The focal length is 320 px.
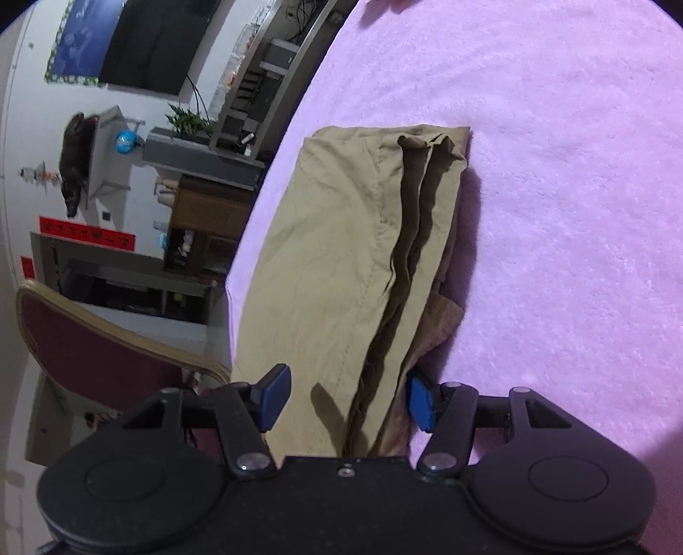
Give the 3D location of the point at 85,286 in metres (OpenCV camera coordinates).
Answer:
(-3.346, -0.102, 2.991)

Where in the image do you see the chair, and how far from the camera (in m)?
(93, 354), 0.465 m

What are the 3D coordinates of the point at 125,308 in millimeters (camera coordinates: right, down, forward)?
(-2938, 180, 3416)

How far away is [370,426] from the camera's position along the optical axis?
0.12 metres

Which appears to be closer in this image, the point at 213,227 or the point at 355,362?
the point at 355,362

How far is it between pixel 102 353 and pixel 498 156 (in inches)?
26.12

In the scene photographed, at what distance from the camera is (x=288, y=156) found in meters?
0.41

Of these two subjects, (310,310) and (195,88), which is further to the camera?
(195,88)

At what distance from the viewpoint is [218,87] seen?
5.639 ft

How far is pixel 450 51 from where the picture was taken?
6.21 inches

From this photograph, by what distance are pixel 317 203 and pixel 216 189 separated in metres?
2.20

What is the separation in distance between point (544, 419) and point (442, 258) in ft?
0.26

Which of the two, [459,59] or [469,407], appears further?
[459,59]

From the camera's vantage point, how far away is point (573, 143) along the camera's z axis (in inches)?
3.58

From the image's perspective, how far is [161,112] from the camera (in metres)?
1.71

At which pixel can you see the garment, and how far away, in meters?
(341, 256), 0.152 meters

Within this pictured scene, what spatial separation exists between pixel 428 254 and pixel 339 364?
59 mm

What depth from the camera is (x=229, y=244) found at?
90.96 inches

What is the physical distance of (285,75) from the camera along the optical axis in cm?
166.1
